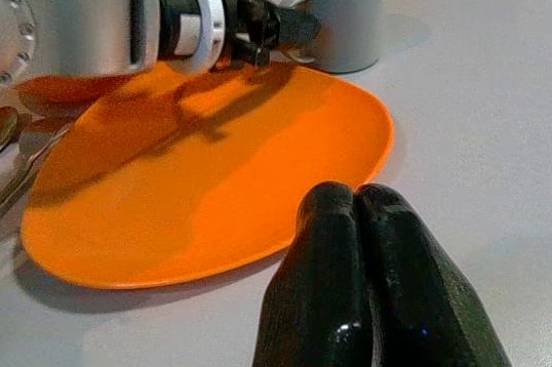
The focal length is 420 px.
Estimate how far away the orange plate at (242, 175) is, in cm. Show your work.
Physical size ≈ 20.7 cm
Edge pixels: (38, 175), (376, 175)
Size in the image = 376 - 38 = 338 px
Depth = focal length × physical size / size in the image = 420 × 20.7 / 338 = 25.7 cm
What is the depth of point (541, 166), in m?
0.257
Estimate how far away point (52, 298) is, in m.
0.215
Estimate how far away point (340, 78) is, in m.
0.328
